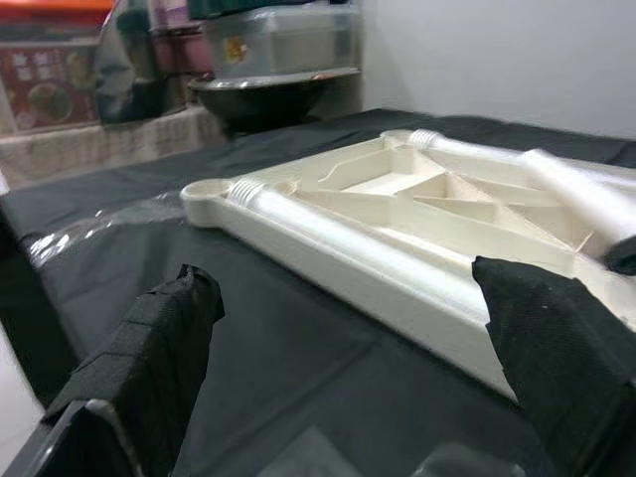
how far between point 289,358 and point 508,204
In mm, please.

The distance from point 289,358 to point 508,204 is 256 mm.

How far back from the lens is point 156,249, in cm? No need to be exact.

The range from the camera to point 156,249 is 40 cm.

